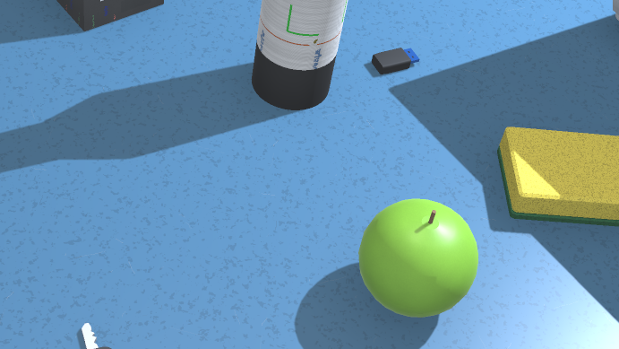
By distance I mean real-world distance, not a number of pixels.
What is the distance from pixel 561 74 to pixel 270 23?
0.263m

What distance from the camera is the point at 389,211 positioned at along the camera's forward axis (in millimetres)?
653

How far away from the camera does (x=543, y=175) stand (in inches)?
29.20

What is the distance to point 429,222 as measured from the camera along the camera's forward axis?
637mm

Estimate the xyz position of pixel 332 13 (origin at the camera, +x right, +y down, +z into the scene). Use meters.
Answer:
(0.016, -0.111, 0.730)

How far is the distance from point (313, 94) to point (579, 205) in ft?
0.679

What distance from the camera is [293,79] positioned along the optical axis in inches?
30.18

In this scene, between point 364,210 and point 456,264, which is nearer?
point 456,264

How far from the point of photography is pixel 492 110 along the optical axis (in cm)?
82.0

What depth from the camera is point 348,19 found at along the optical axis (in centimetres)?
87.2

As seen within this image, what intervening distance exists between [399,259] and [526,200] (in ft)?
0.469

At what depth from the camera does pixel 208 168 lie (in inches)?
29.03

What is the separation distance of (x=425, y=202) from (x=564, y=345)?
0.132 meters

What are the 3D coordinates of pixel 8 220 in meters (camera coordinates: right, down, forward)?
(-0.195, 0.030, 0.682)

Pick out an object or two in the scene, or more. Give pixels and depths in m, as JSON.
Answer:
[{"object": "plug", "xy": [394, 60], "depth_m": 0.830}, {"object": "sponge", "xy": [579, 178], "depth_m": 0.745}]

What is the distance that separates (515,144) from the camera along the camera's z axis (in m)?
0.759
